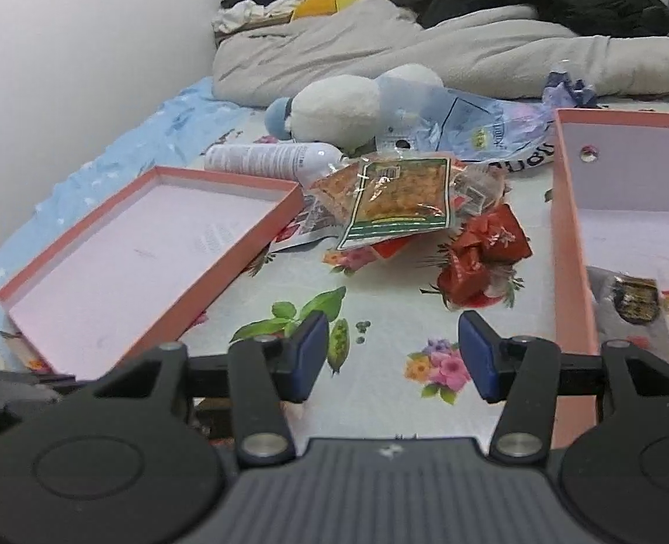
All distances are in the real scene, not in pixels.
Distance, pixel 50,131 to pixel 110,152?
0.580 meters.
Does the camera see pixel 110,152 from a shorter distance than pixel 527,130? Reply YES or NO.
NO.
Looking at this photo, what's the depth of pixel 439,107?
0.533 meters.
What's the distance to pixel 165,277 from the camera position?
0.476 meters.
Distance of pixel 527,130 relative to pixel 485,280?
0.258 meters.
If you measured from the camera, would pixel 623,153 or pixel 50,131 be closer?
Pixel 623,153.
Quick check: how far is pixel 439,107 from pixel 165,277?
0.407 meters.
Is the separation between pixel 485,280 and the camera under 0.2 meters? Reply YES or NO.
NO.
